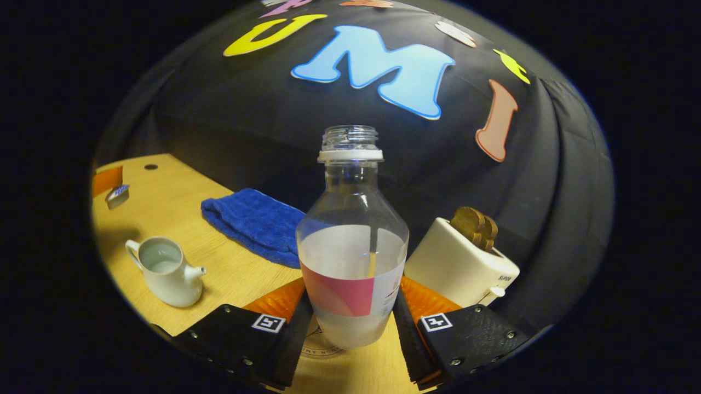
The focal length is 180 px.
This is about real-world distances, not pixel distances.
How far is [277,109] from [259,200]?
0.213 metres

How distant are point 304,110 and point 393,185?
0.240 metres

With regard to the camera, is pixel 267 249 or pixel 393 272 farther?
pixel 267 249

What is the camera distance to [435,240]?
251 millimetres

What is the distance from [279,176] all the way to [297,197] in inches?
2.46

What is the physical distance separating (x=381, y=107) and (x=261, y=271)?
36.4cm

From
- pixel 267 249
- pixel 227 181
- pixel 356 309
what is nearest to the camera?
pixel 356 309

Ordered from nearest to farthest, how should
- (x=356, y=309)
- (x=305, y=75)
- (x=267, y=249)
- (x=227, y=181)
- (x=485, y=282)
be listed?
(x=356, y=309) → (x=485, y=282) → (x=267, y=249) → (x=305, y=75) → (x=227, y=181)

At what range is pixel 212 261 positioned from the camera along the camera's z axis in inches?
6.30

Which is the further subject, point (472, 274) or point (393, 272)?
point (472, 274)

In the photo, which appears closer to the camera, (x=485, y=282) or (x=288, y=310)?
(x=288, y=310)

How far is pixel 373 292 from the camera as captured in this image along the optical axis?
0.070 m

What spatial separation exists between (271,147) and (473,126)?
442 mm

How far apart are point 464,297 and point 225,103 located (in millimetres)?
607

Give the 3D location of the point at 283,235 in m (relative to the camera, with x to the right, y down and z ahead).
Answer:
(-0.106, 0.060, 0.248)

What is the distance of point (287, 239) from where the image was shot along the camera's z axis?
0.799 feet

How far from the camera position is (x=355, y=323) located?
2.95 inches

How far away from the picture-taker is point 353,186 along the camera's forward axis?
77 millimetres

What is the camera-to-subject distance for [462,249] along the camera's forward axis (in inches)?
6.99

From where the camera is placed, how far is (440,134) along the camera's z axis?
297 millimetres

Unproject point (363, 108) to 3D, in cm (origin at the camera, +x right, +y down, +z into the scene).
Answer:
(2.0, -19.7, 28.0)

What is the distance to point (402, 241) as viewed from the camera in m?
0.077

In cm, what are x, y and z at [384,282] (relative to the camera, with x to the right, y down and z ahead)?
(1.5, 4.2, 7.1)
